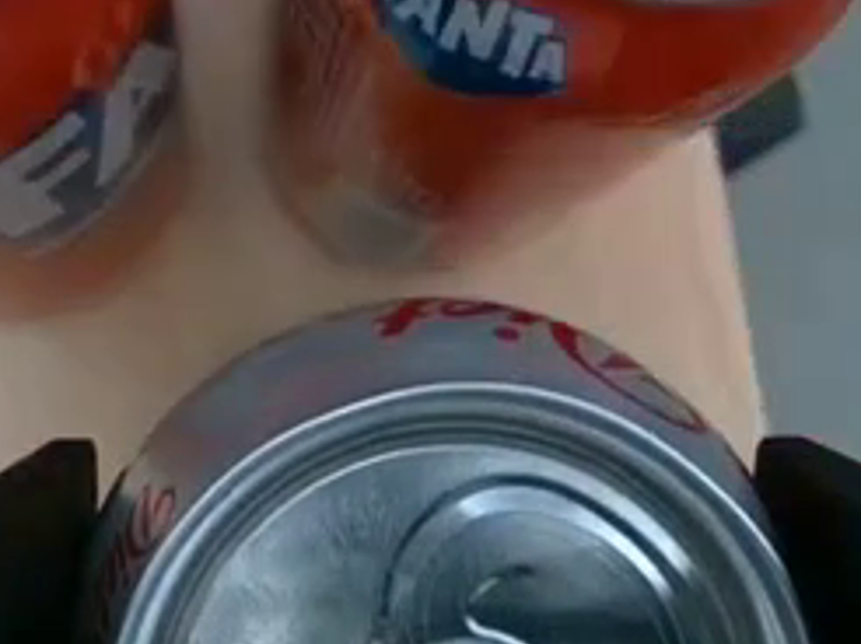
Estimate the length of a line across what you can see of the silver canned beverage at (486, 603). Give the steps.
True size ≈ 5.6 cm
Endpoints: (85, 603), (796, 603)
Size in pixels = 796 - 85 = 711 px
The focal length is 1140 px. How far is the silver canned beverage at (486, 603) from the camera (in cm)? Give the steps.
Distance from the camera = focal length · true size / size in pixels = 1140 · 5.6 / 711 = 9.0 cm
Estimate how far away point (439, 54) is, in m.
0.109
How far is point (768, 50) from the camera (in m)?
0.107
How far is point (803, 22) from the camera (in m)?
0.107
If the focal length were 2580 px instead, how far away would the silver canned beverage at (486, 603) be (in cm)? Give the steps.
Distance from the camera = focal length · true size / size in pixels = 2580 · 5.6 / 711 = 20.3 cm
